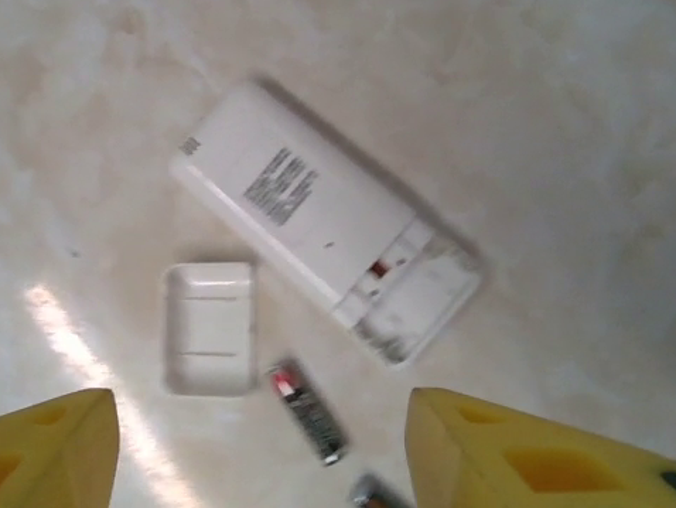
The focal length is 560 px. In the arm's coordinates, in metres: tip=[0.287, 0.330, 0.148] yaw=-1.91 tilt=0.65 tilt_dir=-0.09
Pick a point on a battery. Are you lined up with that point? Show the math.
Battery: at (292, 384)
Going straight down, the gripper lands at: (324, 348)
Error right in the image: about -0.012 m
Error up in the image: about -0.014 m
Image right, in the arm's axes = (cos(yaw), sin(yaw)) = (cos(-1.91), sin(-1.91)) = (-0.333, -0.943)
Image up, in the arm's axes = (-sin(yaw), cos(yaw)) = (0.943, -0.333)
Move = error right * image right + error up * image up = -0.012 * (-0.333, -0.943) + (-0.014) * (0.943, -0.333) = (-0.009, 0.016) m
New position = tip + move = (0.287, 0.330) + (-0.009, 0.016) = (0.278, 0.346) m
Length of the move = sqrt((-0.009)^2 + 0.016^2) = 0.018 m
Lined up (within 0.02 m)? 0.018 < 0.02, so yes
